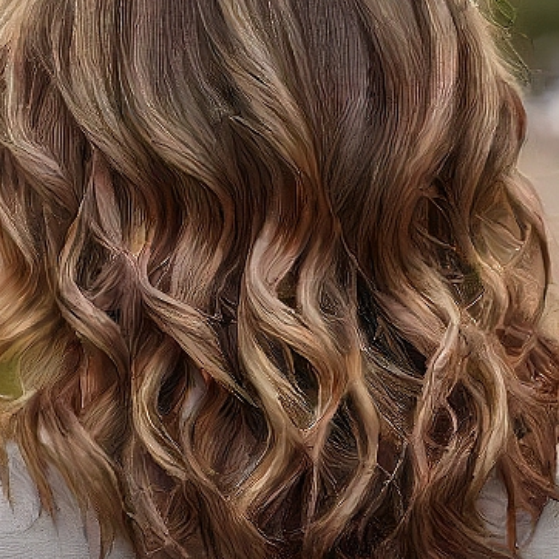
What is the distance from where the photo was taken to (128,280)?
52.1 inches

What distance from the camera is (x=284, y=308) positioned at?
1316 millimetres

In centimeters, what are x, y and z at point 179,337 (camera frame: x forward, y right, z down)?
(130, -9, 5)

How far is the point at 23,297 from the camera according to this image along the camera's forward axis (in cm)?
141

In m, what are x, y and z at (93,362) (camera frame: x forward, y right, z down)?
(1.35, -0.17, 0.08)

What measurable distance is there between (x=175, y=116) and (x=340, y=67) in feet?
0.53

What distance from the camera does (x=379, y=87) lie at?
4.47 feet

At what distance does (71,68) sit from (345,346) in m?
0.36

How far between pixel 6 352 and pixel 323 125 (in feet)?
1.27

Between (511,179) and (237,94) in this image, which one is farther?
(511,179)

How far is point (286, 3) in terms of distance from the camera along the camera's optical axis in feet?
4.37

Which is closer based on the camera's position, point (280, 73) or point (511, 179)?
point (280, 73)

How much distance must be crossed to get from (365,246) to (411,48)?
190mm

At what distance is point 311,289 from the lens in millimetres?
1333

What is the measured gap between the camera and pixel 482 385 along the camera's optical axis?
54.3 inches

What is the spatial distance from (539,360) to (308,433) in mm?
338

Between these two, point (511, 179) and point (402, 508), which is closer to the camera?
point (402, 508)

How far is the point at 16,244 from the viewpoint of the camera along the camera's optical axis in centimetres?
140

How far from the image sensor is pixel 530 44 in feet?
8.86

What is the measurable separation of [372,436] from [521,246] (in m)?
0.37

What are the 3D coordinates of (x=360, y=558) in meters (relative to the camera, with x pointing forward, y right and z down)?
(1.32, 0.07, 0.25)
